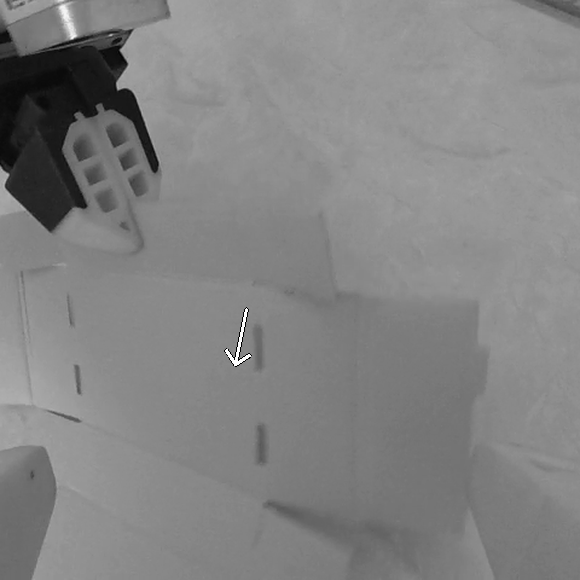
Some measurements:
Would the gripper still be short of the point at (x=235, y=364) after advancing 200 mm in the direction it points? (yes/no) No
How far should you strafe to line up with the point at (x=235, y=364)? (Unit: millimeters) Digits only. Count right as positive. -10
